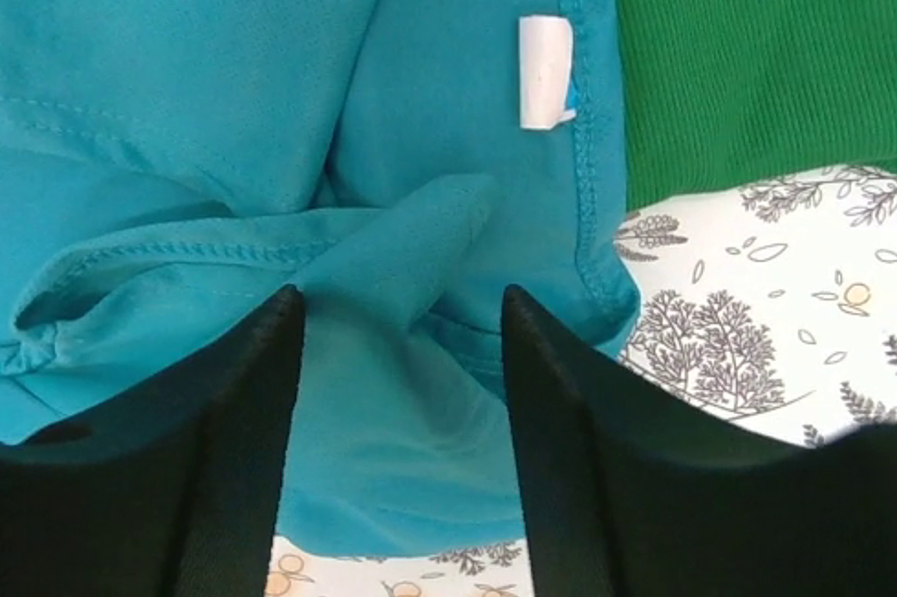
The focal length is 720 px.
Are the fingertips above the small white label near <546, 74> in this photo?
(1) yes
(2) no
2

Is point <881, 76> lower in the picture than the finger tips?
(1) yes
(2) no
2

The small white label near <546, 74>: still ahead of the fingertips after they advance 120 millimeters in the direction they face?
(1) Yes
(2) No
2

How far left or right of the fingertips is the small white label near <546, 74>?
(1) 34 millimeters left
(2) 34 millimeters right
2

